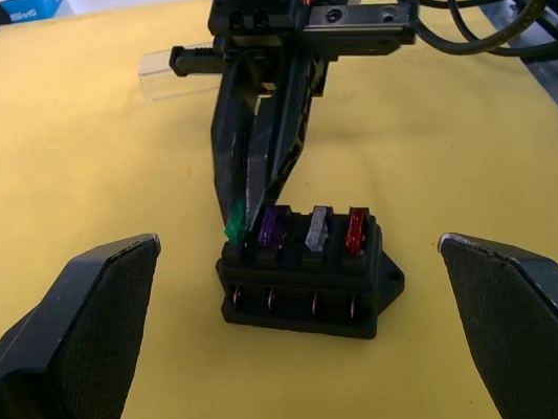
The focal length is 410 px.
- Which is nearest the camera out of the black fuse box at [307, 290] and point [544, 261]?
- point [544, 261]
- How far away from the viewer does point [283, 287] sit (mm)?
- approx. 158 mm
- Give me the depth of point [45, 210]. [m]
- approx. 0.244 m
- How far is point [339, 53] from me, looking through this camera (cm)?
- approx. 16.8 cm
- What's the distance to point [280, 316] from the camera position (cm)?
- approx. 16.3 cm
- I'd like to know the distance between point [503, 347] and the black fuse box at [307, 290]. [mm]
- approx. 83 mm
